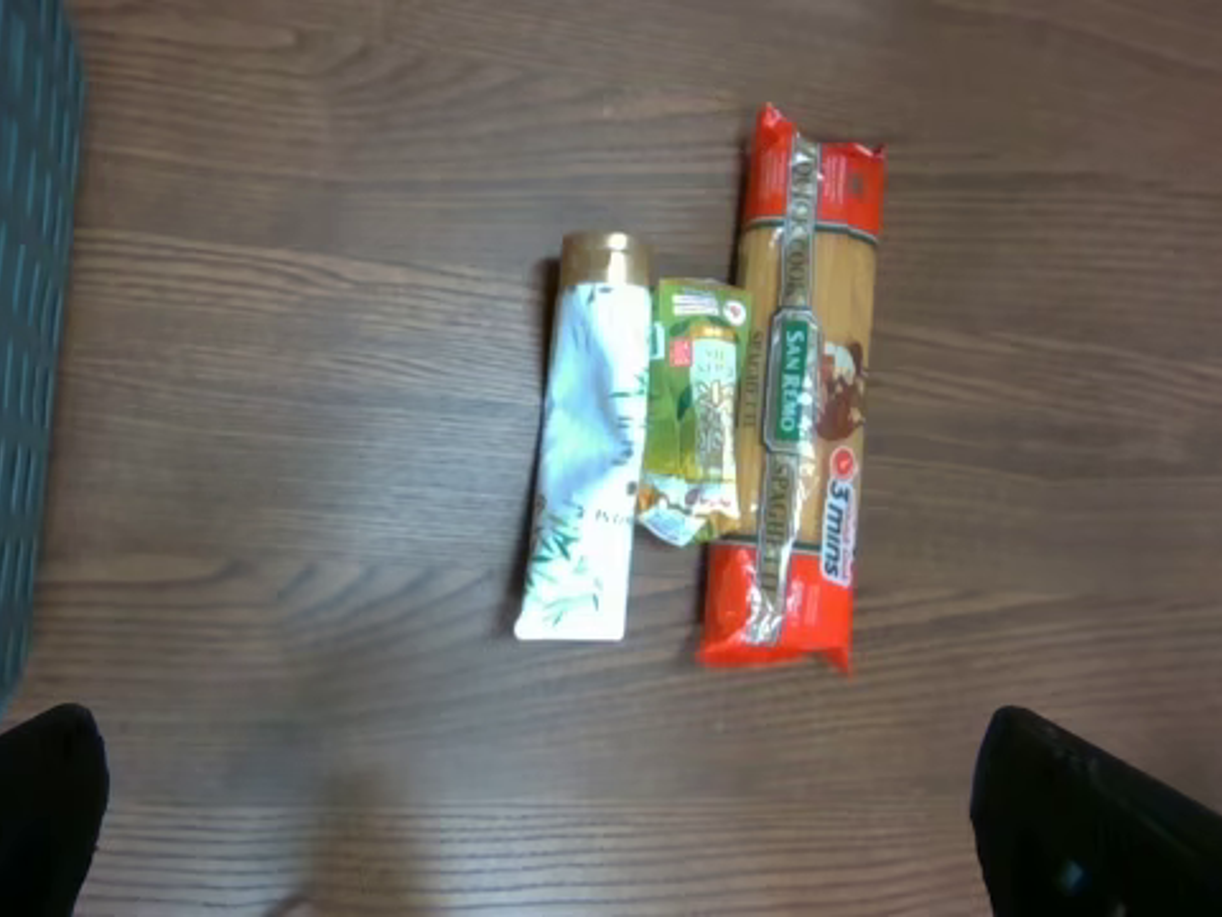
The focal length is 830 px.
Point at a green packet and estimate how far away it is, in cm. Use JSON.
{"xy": [688, 510], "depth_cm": 42.8}
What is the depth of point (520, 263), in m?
0.462
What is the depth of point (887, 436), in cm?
50.3
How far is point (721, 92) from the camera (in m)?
0.497
